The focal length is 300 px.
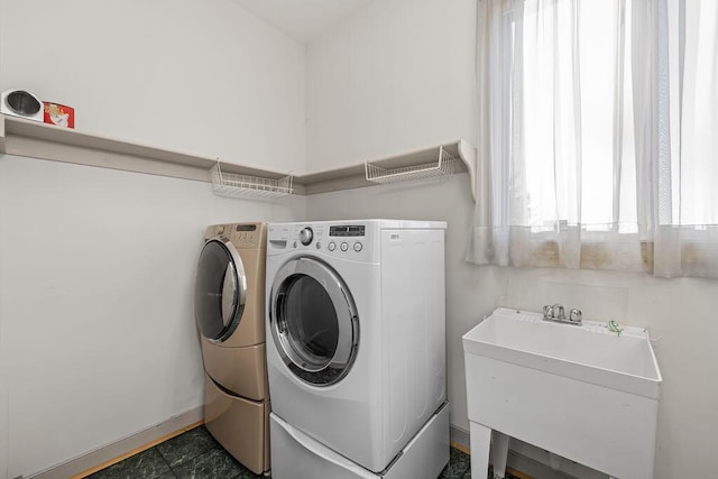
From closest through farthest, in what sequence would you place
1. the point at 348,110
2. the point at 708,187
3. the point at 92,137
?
the point at 708,187, the point at 92,137, the point at 348,110

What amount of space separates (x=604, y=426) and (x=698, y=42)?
1.39m

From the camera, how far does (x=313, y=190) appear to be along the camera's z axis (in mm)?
2574

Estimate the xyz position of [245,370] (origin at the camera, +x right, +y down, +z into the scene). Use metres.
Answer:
(-0.58, 0.67, 1.53)

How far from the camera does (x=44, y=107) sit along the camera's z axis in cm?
131

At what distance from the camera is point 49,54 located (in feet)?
4.75

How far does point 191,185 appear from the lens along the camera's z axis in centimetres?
191

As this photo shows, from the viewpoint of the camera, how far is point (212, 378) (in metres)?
1.78

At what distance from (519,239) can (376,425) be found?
1056 millimetres

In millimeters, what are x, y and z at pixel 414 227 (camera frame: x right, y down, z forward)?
(252, -56, 1353)

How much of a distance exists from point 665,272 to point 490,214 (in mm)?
687

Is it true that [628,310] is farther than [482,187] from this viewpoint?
No

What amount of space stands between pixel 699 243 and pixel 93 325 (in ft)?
8.88

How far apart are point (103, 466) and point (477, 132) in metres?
2.68

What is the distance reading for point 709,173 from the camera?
1.06 metres

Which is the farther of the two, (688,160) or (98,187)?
(98,187)

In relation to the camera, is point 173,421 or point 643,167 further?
point 173,421

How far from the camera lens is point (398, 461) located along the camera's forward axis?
3.94ft

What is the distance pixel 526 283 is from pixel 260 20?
262 cm

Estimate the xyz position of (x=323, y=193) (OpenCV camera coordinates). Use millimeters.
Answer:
(-295, -384, 2492)

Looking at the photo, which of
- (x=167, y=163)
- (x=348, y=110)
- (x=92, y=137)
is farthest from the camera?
(x=348, y=110)

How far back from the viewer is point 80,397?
1527 millimetres

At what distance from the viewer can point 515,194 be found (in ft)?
4.81
